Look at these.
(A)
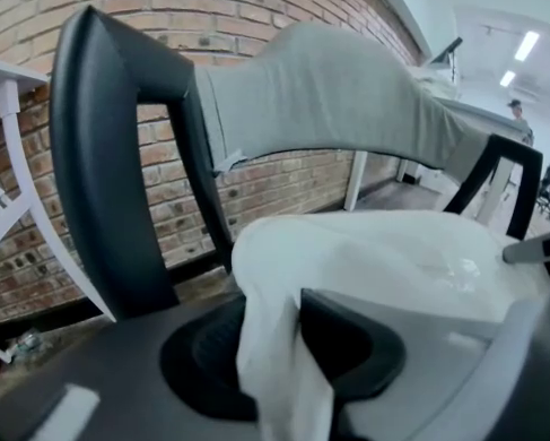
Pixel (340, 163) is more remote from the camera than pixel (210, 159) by 734 mm.
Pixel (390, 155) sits 320 mm from the camera.
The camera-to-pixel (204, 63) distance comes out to 329 mm.
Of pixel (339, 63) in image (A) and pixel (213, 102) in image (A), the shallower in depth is pixel (213, 102) in image (A).
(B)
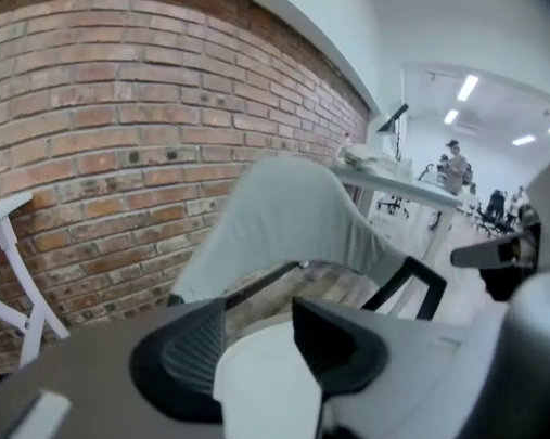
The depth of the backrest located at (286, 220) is 406 mm.
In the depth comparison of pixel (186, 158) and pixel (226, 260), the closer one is pixel (226, 260).
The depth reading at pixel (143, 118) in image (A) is 322 mm.
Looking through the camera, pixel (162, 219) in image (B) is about 445 mm away.
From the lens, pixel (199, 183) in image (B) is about 506 mm away.
